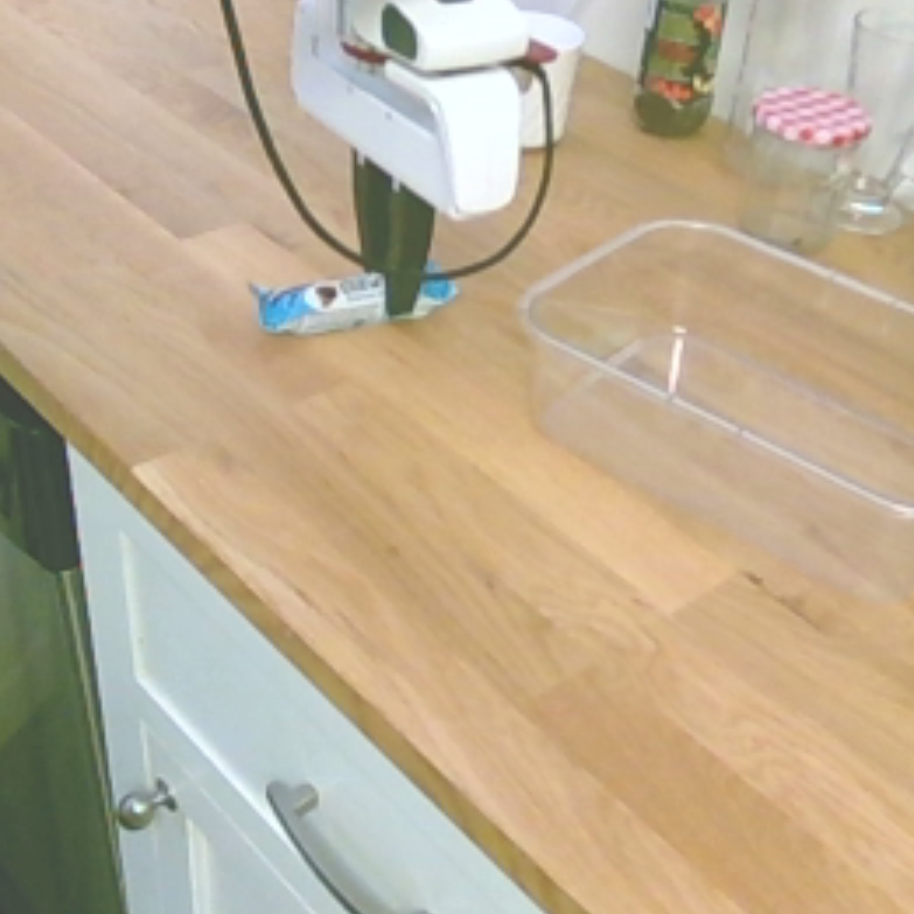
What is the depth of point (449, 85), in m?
0.697
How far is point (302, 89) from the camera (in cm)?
84.0
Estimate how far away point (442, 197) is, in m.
0.731
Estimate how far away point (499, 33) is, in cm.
69.7
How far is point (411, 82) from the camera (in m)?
0.708
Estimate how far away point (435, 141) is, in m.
0.722
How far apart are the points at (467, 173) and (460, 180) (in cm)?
0.5
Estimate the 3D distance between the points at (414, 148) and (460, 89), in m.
0.056
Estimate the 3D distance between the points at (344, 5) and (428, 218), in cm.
13.4
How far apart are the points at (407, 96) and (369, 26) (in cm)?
4.4
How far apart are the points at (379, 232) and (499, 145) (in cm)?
14.4
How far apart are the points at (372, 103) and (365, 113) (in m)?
0.012
